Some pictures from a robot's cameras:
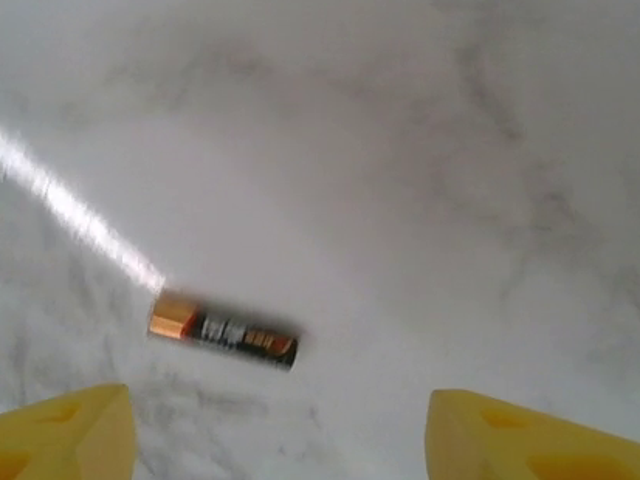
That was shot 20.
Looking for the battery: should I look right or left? Left
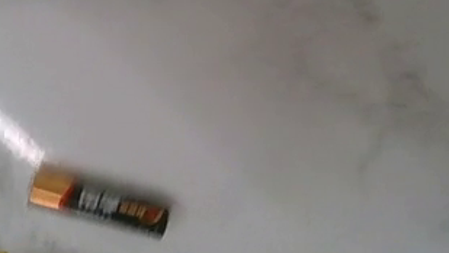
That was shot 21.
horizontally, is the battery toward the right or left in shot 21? Left
